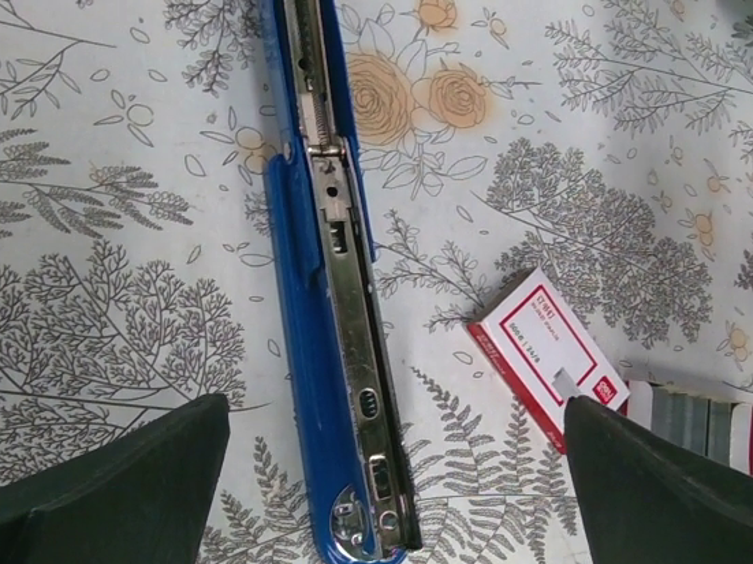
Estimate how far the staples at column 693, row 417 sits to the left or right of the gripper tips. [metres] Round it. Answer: Right: 0.13m.
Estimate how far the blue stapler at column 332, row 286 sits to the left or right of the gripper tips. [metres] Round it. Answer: Left: 0.02m.
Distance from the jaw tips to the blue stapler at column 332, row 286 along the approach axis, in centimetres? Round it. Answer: 5cm.
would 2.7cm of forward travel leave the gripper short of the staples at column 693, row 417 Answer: Yes.
